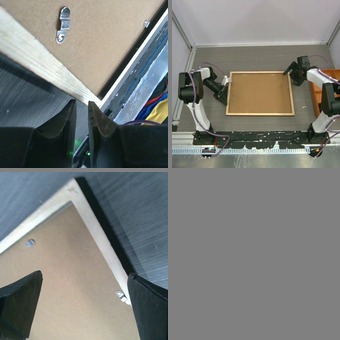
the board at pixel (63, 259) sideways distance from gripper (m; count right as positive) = -0.031
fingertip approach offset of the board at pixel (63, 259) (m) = 0.057
